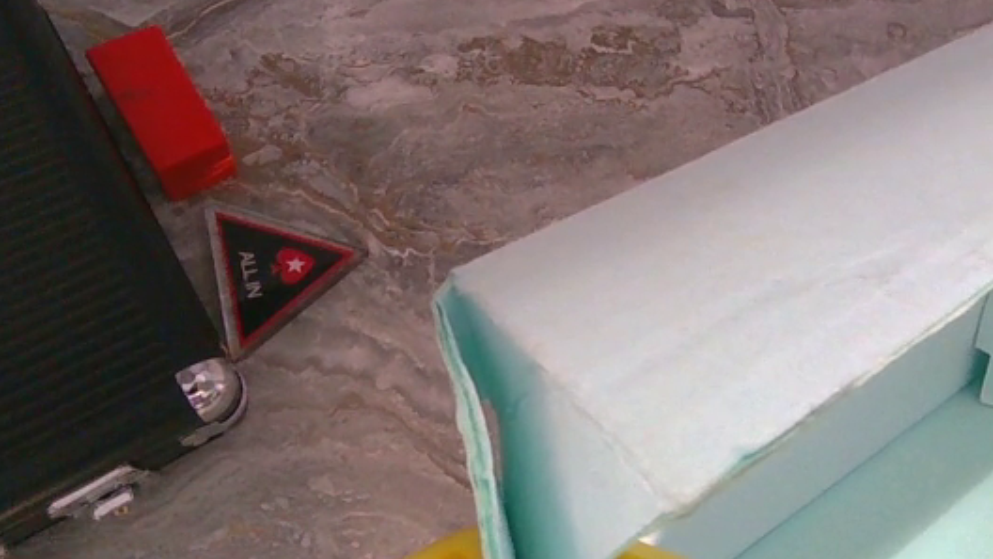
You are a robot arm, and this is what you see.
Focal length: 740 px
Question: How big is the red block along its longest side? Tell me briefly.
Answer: About 65 mm.

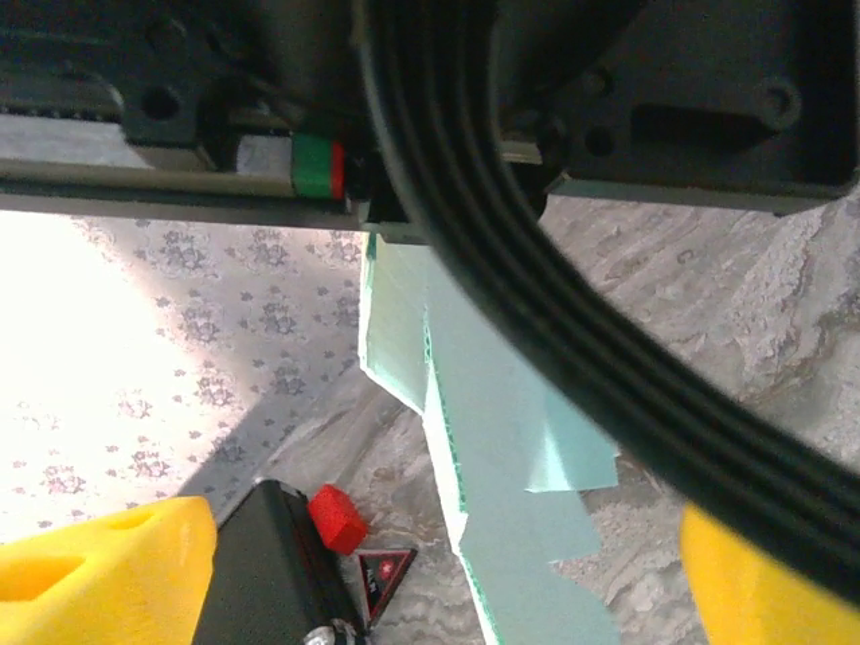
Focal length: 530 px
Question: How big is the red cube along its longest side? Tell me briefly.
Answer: About 66 mm.

